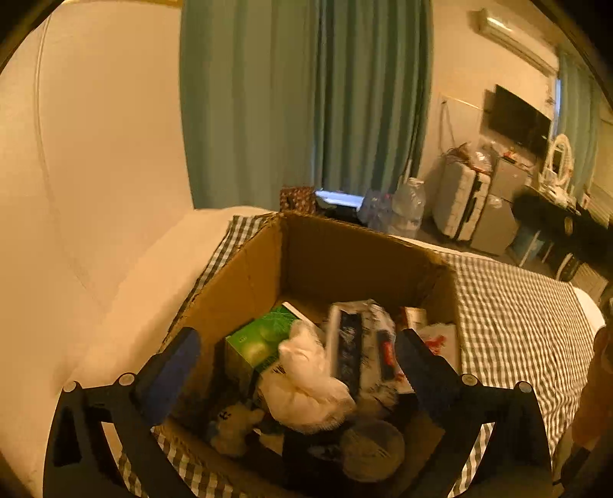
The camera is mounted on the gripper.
Estimate, in the real 3D scene, the distance from the surface at (381, 231) to the surface at (203, 300). Give it in inches. Return JSON. Answer: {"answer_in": 58.4}
Estimate, in the real 3D scene, the distance from the surface at (346, 110) to the surface at (342, 235). Give it in inches. Return JSON. Answer: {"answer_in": 68.9}
Estimate, in the real 3D scene, the distance from the surface at (284, 286) to the surface at (281, 237). Give it in inches. Return JSON. Answer: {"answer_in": 3.2}
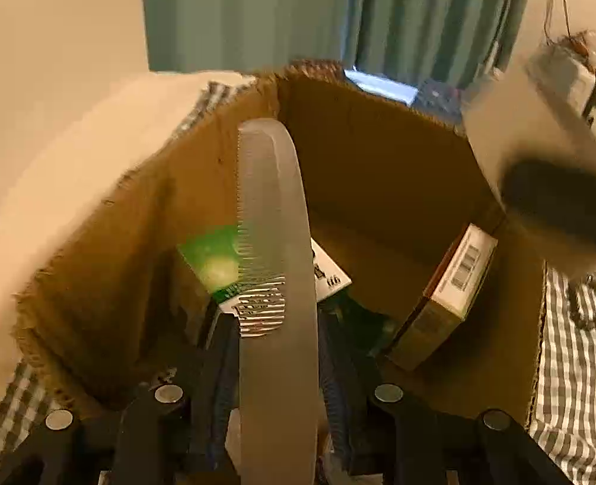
Estimate, in the real 3D scene, the distance from the surface at (371, 200) to the surface at (26, 0). Give it in inches. Return JSON. Answer: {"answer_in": 15.0}
Estimate, in the real 3D scene, the distance from the surface at (134, 299) to the surface at (137, 128). Give it in inches. Return JSON. Answer: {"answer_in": 10.4}
Estimate, in the real 3D scene, the distance from the surface at (211, 30) to the surface at (453, 273). Give it in inches. Return JSON. Answer: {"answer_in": 28.0}
